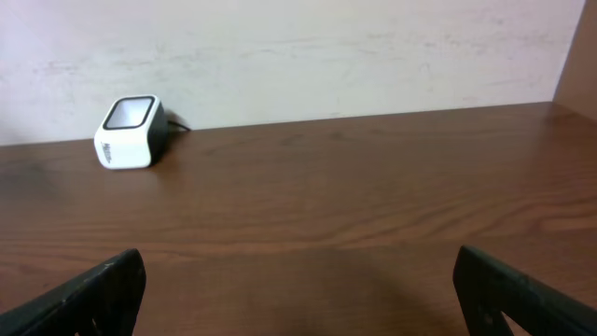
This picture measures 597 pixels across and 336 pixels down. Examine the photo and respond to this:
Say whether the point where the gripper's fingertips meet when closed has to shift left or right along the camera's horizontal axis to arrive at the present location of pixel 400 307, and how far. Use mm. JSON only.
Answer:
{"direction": "right", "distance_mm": 90}

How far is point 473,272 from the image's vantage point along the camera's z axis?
84mm

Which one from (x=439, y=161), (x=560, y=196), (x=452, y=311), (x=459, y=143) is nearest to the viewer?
(x=452, y=311)

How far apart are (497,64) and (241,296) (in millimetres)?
616

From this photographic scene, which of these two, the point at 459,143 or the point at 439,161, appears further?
the point at 459,143

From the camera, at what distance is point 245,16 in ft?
1.697

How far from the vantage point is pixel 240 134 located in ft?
1.906

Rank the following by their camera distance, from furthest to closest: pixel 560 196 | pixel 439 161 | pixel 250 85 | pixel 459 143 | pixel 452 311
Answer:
1. pixel 250 85
2. pixel 459 143
3. pixel 439 161
4. pixel 560 196
5. pixel 452 311

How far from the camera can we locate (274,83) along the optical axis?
57.8 cm

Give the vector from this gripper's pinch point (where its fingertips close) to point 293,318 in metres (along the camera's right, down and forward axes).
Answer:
(-0.002, 0.094, 0.162)

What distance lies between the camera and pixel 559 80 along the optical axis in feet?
1.949

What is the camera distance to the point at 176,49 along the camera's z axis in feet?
1.768

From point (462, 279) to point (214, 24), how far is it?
549 millimetres

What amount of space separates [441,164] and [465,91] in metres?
0.251

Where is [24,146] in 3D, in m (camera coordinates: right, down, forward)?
(-0.556, -0.043, 0.615)

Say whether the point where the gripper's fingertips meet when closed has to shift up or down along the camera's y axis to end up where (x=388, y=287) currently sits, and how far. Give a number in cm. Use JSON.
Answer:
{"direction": "down", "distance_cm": 7.5}

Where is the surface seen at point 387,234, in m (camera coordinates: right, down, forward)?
(0.101, 0.074, 0.331)

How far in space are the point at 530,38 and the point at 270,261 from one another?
0.618 meters

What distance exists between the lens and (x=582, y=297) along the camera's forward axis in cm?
25.2

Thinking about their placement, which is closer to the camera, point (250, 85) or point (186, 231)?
point (186, 231)

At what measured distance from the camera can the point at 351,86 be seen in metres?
0.585

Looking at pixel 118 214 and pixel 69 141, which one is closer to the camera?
pixel 118 214

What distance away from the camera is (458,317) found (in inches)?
9.66

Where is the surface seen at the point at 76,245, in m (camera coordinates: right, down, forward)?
(-0.258, 0.092, 0.354)

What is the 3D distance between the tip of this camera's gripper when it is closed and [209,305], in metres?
0.215

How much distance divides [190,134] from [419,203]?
0.439m

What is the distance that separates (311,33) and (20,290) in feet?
1.729
